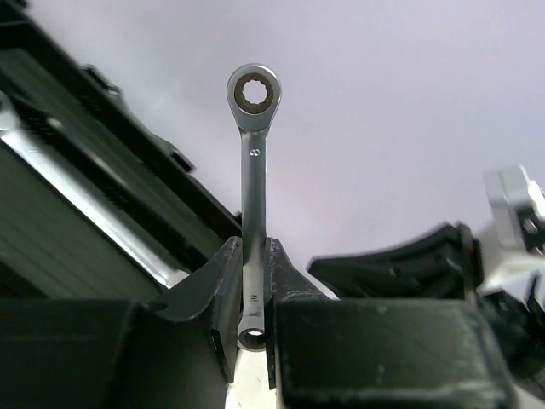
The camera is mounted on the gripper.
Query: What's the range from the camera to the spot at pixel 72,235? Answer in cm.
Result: It's roughly 22.5 cm from the lens.
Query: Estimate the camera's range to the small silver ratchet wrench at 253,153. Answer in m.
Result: Depth: 0.127 m.
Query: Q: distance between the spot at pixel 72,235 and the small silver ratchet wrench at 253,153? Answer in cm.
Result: Close to 16.5 cm.
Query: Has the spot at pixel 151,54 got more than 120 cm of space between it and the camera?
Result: no
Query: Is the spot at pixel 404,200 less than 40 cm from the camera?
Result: no
